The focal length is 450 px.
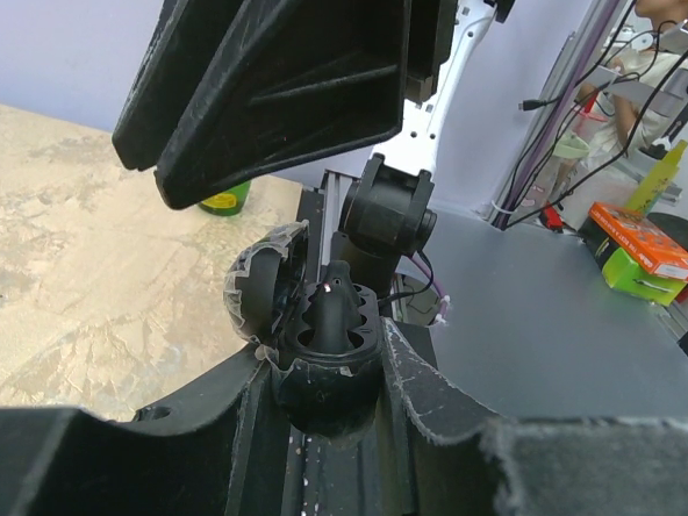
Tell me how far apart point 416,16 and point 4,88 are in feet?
2.51

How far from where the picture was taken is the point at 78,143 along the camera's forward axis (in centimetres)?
61.8

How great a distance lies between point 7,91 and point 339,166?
50.5cm

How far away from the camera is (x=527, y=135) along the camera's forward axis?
2.274 ft

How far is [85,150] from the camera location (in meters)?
0.60

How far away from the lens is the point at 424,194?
0.41 m

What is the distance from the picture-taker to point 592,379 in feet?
1.63

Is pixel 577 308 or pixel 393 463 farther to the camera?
pixel 577 308

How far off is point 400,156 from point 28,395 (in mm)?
346

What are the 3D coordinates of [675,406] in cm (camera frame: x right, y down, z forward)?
(37.9, 16.9, 50.0)

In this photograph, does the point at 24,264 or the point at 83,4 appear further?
the point at 83,4

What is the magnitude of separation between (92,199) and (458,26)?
0.44 m

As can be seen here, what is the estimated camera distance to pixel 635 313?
64.8 centimetres

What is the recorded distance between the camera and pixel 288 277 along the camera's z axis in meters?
0.11

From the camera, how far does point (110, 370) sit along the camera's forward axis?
35.4 cm

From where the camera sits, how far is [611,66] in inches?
25.81

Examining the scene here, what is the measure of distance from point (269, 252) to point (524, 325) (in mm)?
506

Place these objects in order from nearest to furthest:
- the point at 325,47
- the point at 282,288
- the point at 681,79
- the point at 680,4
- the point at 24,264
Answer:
1. the point at 282,288
2. the point at 325,47
3. the point at 24,264
4. the point at 680,4
5. the point at 681,79

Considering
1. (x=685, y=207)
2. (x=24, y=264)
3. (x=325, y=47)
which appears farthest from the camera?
(x=685, y=207)

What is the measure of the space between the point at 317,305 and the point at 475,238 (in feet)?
2.04

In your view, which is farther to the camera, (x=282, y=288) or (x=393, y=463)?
(x=282, y=288)

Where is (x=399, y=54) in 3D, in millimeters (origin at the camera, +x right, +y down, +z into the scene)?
(17, -63, 137)

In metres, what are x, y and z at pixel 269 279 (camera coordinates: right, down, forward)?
(-0.016, 0.005, 0.097)
